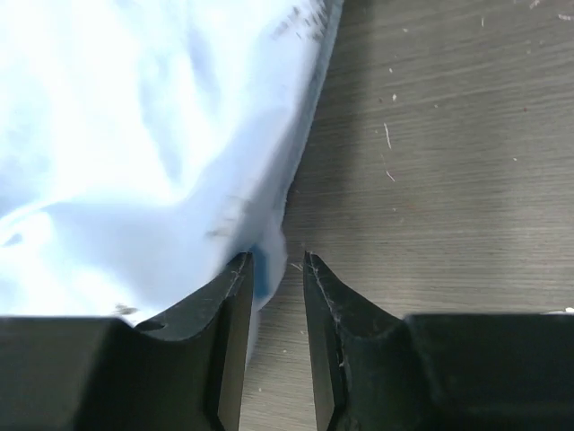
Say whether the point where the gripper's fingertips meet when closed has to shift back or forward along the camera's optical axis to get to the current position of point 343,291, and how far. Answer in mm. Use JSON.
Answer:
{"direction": "back", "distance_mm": 49}

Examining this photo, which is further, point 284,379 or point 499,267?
point 284,379

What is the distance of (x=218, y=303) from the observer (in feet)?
0.296

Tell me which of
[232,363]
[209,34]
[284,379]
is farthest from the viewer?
[284,379]

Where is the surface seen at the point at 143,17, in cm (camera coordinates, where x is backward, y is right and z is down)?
(-25.2, -10.0, -14.6)

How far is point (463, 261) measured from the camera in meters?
0.223

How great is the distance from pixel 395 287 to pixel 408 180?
73 millimetres

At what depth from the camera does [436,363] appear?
32 mm

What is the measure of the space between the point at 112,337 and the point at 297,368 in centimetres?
26.7

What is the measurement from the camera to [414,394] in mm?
35

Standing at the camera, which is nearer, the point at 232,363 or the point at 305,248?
the point at 232,363

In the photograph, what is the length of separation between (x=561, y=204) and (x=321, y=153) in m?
0.147

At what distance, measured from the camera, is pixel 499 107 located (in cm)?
20.7

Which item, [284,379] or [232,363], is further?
[284,379]

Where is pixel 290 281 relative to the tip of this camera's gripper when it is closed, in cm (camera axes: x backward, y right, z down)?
(-12.2, 0.8, 3.0)

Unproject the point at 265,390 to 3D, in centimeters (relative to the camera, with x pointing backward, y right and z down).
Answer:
(-29.2, -1.4, 14.2)

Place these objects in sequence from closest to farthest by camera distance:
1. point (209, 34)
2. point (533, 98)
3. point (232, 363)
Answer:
point (232, 363), point (533, 98), point (209, 34)

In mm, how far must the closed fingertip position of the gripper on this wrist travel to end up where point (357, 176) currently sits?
119

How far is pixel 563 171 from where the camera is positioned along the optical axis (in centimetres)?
19.8

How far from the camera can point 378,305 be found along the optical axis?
0.811ft

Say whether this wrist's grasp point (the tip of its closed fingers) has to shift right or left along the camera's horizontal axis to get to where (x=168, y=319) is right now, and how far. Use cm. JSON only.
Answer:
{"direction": "left", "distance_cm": 2.4}

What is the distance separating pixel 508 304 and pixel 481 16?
0.174 m

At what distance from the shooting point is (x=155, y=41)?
251 mm

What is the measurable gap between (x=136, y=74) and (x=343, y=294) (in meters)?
0.238

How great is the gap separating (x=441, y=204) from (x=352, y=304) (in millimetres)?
162

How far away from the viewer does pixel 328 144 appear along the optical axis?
0.249m

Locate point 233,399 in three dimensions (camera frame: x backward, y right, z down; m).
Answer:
(-0.093, -0.013, 0.047)
